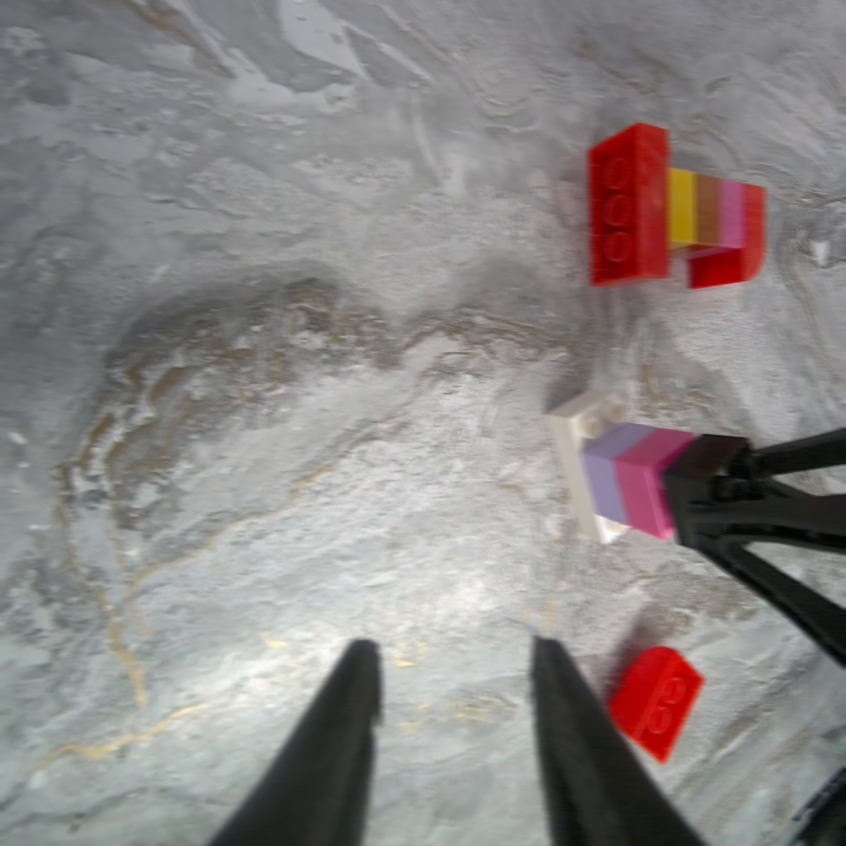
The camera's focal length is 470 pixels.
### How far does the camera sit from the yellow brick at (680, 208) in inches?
8.8 inches

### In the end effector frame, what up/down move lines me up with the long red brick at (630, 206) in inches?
2.5 inches up

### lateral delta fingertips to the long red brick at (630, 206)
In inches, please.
3.1 inches right

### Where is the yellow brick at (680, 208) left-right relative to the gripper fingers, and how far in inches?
4.1 inches right

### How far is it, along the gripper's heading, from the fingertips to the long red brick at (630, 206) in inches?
6.7 inches

